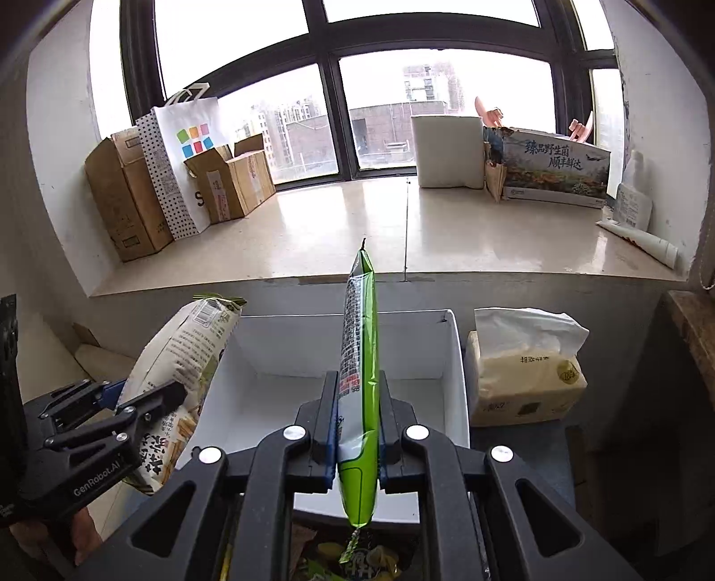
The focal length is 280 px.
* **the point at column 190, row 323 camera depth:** 18.9 cm.
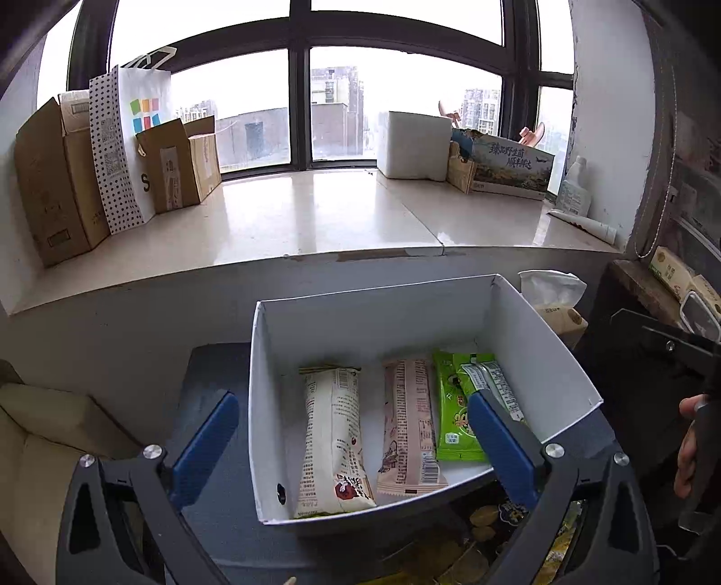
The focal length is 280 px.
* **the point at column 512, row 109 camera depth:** 65.1 cm.
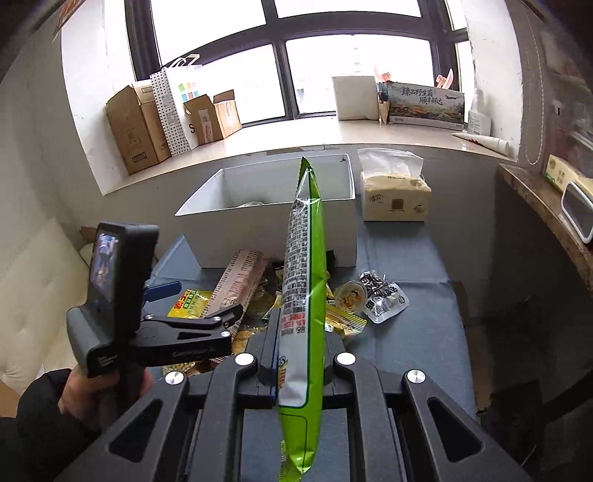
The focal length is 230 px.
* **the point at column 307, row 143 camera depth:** 50.7 cm.
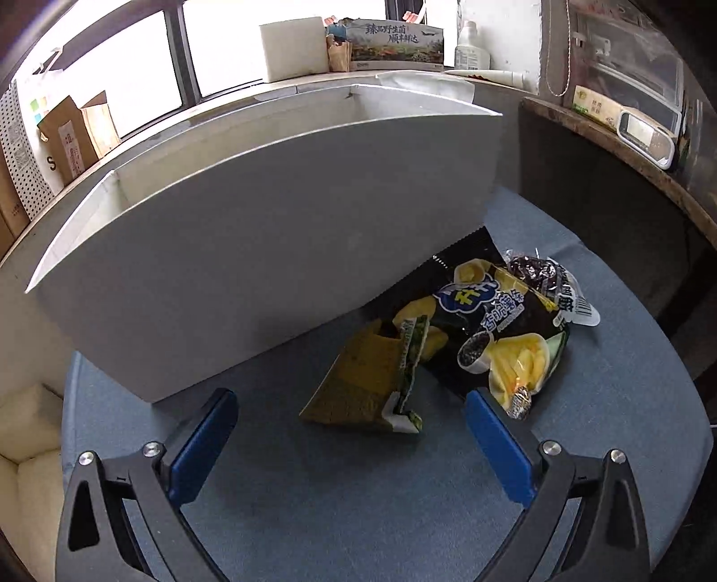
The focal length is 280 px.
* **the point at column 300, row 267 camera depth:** 13.6 cm.
